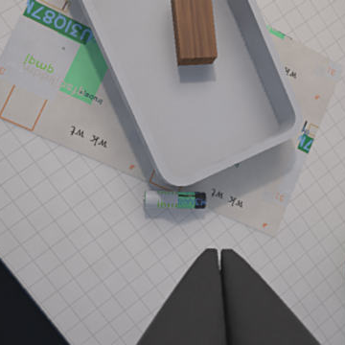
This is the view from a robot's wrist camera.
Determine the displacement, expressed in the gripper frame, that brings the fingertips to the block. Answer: 1.9 cm left, then 10.2 cm up, then 30.2 cm forward.
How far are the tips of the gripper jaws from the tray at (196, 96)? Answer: 31.7 cm.
